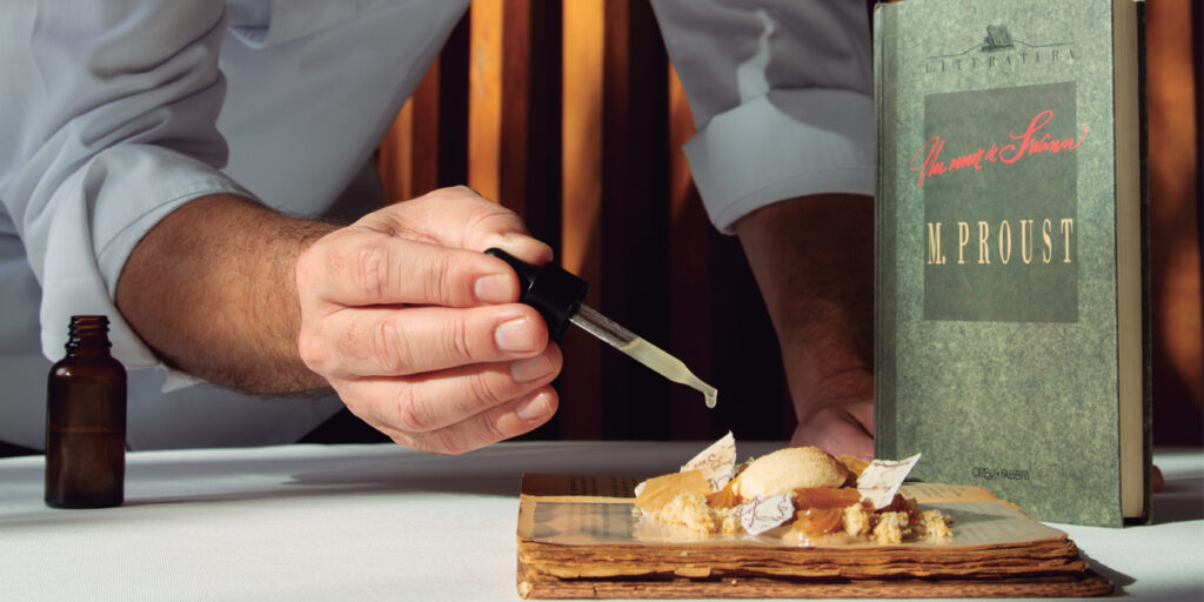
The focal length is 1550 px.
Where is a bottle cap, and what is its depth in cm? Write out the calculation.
Pixel: (548, 291)
Edges: (493, 248), (572, 314)
Apparent size = sqrt((572 - 493)^2 + (314 - 248)^2) = 103 px
Actual size: about 3.9 cm
Depth = focal length * actual size / apparent size = 1550 * 3.9 / 103 = 58.7 cm
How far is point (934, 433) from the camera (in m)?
0.67
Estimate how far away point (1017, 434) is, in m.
0.65
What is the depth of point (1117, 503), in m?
0.62
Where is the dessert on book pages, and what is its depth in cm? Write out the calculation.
Pixel: (791, 499)
Edges: (637, 487), (948, 517)
Apparent size = sqrt((948 - 637)^2 + (517 - 487)^2) = 312 px
Actual size: about 11.2 cm
Depth = focal length * actual size / apparent size = 1550 * 11.2 / 312 = 55.6 cm
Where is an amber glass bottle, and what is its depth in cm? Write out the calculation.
Pixel: (85, 421)
Edges: (82, 506), (89, 315)
Apparent size = sqrt((89 - 82)^2 + (506 - 315)^2) = 191 px
Actual size: about 8.4 cm
Depth = focal length * actual size / apparent size = 1550 * 8.4 / 191 = 68.2 cm
